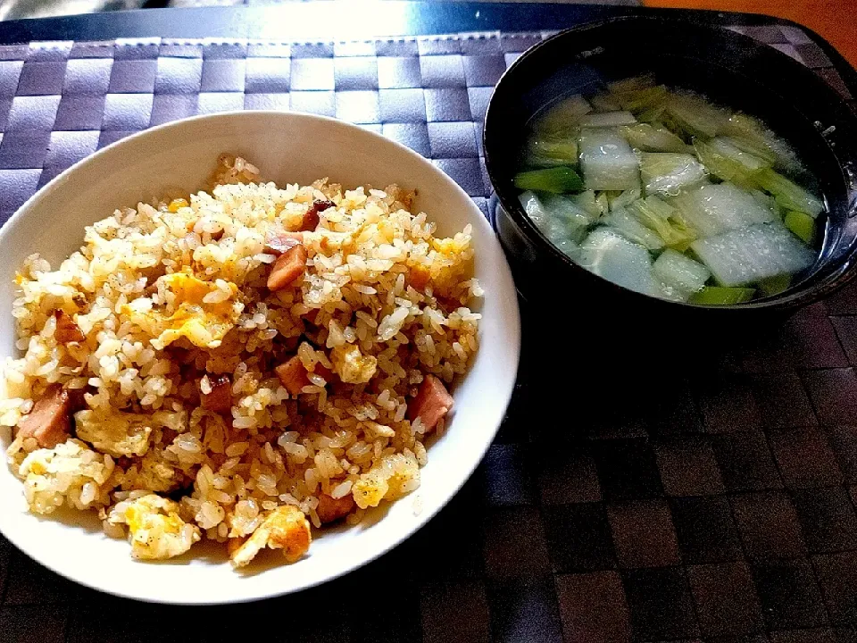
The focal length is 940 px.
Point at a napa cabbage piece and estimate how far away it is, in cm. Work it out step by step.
Location: (753, 254)
Endpoints: (696, 255), (812, 251)
Size in pixels = √((812 - 696)² + (255 - 251)²) = 116 px
Physical size ≈ 4.4 cm
Distance from the camera = focal length × physical size / size in pixels = 940 × 4.4 / 116 = 35.7 cm
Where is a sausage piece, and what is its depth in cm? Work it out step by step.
Location: (48, 418)
Endpoints: (37, 441), (64, 388)
Size in pixels = √((64 - 37)² + (441 - 388)²) = 59 px
Physical size ≈ 1.9 cm
Distance from the camera = focal length × physical size / size in pixels = 940 × 1.9 / 59 = 30.3 cm
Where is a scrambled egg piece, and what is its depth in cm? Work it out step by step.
Location: (191, 313)
Endpoints: (132, 321), (242, 304)
Size in pixels = √((242 - 132)² + (321 - 304)²) = 111 px
Physical size ≈ 3.7 cm
Distance from the camera = focal length × physical size / size in pixels = 940 × 3.7 / 111 = 31.3 cm
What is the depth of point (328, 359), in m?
0.318
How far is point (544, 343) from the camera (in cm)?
37.1
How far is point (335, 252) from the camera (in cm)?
32.6
